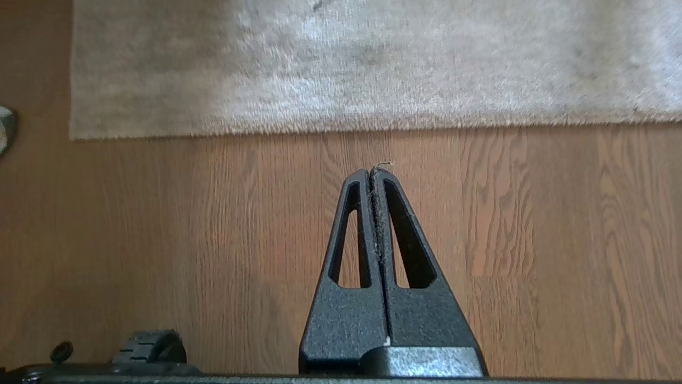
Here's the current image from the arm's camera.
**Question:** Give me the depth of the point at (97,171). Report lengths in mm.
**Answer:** 644 mm

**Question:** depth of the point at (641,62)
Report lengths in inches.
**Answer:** 24.4 in

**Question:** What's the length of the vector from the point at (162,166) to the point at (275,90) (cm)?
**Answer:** 25.4 cm

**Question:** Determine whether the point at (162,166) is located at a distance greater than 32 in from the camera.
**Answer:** No

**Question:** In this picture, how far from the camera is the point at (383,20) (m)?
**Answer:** 0.637 m

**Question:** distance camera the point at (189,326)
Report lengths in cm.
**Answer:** 61.5 cm

